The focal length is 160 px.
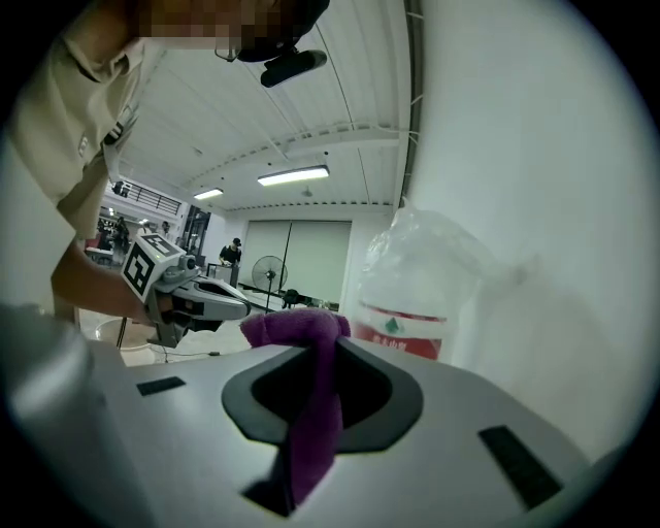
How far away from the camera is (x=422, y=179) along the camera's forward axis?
4.440 ft

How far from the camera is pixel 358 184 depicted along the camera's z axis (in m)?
2.861

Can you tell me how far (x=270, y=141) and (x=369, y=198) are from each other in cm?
239.7

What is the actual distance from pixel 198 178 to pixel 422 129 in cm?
435.3

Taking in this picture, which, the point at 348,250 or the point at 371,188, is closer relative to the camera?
the point at 371,188

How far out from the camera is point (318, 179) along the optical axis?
9.478 ft

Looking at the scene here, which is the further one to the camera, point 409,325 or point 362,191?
point 362,191

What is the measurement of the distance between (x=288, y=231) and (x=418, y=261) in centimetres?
429.9

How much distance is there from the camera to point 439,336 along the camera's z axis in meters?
0.250

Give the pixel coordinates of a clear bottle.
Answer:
[423,293]

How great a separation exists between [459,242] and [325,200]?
12.559 ft

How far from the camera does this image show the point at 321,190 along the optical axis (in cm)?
329.2

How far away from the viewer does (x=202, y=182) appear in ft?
9.057

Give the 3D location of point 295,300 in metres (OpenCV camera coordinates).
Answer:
(-0.902, 1.010, 3.819)

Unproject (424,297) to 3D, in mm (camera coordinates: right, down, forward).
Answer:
(179, 70, 268)

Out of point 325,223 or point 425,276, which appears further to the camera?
point 325,223

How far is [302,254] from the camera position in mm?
4137

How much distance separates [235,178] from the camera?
112.94 inches
